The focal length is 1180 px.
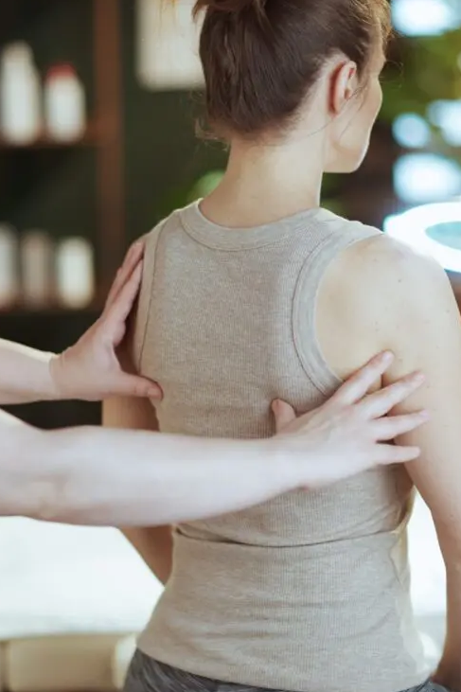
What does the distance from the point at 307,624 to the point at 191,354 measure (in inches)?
12.1

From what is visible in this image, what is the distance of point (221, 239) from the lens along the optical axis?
1.26 m

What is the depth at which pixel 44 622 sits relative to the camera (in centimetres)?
197

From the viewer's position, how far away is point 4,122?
3.94m

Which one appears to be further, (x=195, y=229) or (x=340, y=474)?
(x=195, y=229)

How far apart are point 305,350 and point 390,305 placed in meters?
0.10

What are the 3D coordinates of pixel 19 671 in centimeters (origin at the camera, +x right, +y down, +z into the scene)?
(-36, 55, 200)

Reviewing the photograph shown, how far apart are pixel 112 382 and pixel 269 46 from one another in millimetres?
465

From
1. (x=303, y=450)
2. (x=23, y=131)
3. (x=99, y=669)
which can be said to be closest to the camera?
(x=303, y=450)

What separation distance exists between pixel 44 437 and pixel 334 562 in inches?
13.6

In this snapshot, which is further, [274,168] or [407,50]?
[407,50]

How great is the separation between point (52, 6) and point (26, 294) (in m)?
1.07

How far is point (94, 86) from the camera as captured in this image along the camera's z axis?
4.33 meters

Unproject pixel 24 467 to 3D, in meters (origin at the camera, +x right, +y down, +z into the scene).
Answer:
(-0.18, 0.11, 1.03)

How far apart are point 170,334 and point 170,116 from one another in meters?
3.13

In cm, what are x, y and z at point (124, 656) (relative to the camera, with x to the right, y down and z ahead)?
(-17, 49, 186)

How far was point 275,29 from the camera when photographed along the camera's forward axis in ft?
3.90

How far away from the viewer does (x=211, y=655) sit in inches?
48.6

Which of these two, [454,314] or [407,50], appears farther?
[407,50]

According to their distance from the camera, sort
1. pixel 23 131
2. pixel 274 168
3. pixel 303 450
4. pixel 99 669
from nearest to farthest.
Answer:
pixel 303 450 < pixel 274 168 < pixel 99 669 < pixel 23 131

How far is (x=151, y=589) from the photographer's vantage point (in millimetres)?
2080

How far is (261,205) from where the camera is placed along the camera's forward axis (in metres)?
1.26

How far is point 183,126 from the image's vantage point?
431 cm
